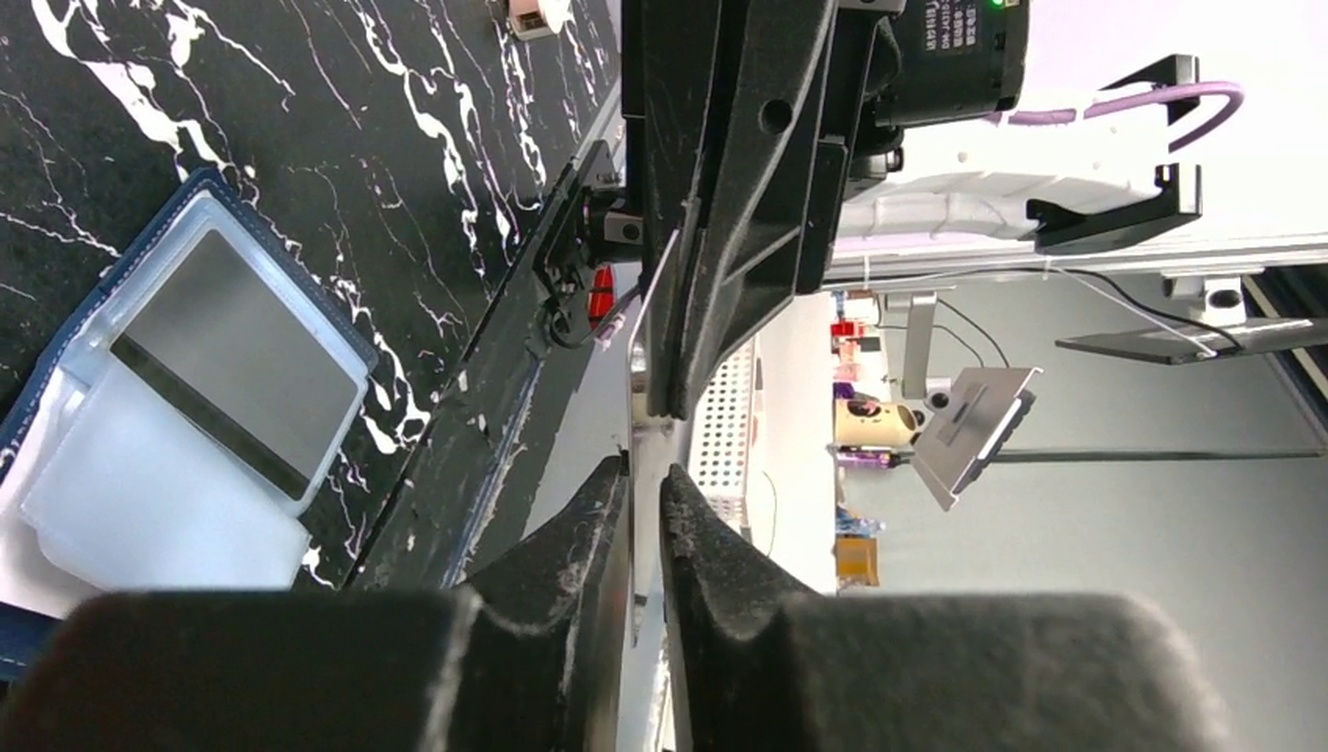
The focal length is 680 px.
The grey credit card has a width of 0.052 m.
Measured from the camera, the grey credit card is 0.214 m away.
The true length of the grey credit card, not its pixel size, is 0.082 m.
